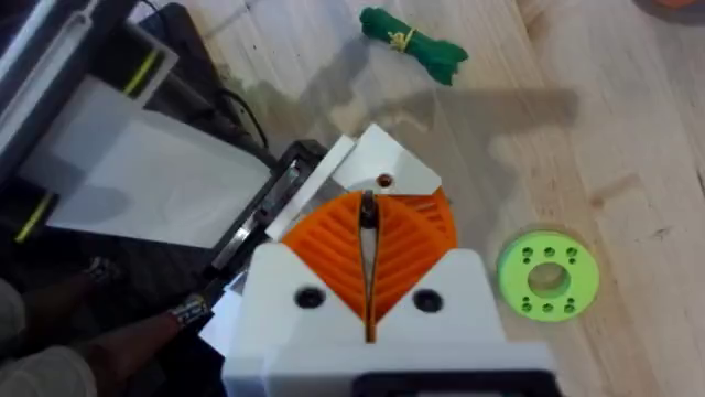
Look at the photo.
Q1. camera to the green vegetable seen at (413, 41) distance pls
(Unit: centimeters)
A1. 36.1

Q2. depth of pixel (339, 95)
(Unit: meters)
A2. 0.402

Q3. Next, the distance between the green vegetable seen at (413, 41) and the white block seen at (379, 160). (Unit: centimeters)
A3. 17.8

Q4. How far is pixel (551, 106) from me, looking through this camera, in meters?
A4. 0.366

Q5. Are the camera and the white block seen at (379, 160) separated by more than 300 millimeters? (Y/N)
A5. N

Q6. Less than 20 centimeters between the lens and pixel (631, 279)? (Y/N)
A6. N

